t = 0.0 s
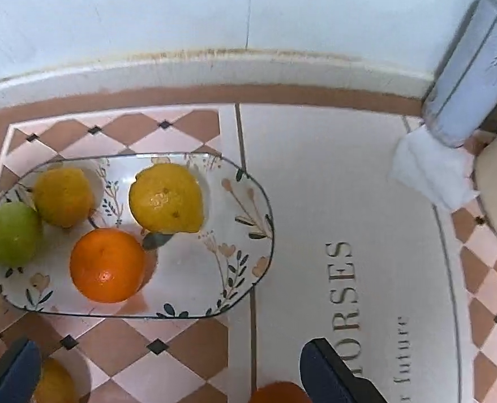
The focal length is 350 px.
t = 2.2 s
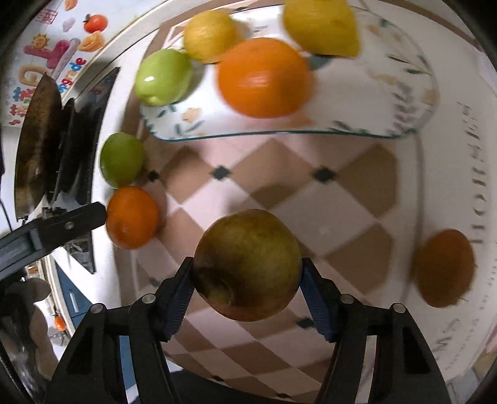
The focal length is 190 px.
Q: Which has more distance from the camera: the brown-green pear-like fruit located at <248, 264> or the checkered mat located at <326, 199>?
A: The checkered mat.
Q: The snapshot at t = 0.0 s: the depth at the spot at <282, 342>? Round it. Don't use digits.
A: Twenty-nine centimetres.
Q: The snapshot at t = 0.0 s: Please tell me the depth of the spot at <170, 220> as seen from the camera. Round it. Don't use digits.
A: Twenty-eight centimetres.
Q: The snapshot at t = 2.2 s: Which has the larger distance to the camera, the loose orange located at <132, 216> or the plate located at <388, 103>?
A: The loose orange.
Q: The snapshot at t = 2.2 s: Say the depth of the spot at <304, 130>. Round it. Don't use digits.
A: Eleven centimetres.
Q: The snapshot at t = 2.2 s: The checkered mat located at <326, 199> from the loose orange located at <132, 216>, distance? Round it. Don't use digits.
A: Sixteen centimetres.
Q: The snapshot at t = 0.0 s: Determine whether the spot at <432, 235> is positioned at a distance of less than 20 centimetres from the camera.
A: No.
